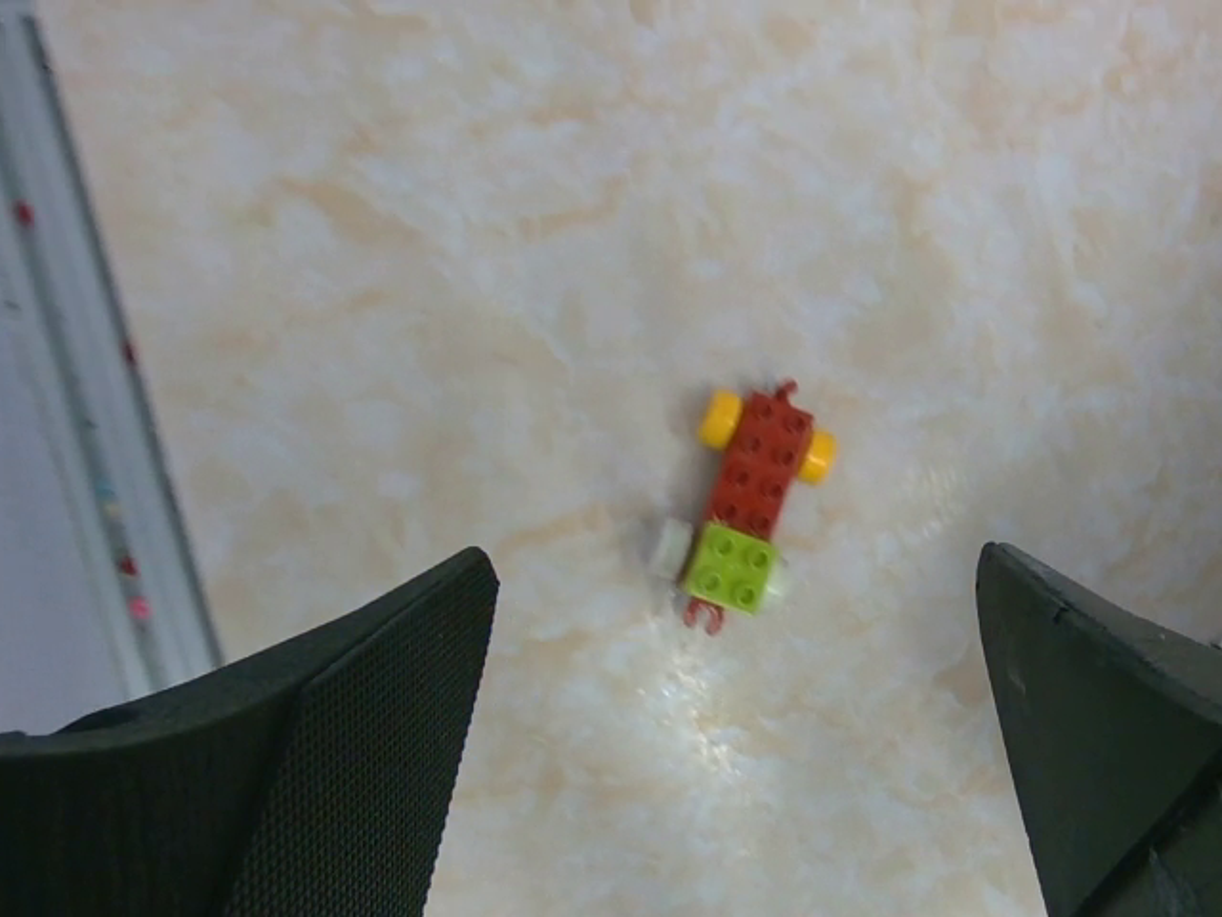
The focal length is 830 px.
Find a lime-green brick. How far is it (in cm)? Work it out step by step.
Pixel: (736, 558)
Edges: (694, 555), (766, 581)
Size in the image = sqrt((766 - 694)**2 + (581 - 555)**2) = 77 px
True size ~ 3.3 cm
Depth = focal length * true size / size in the image = 830 * 3.3 / 77 = 35.6 cm
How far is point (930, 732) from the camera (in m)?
0.410
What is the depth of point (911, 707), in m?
0.409
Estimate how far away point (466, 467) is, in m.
0.374
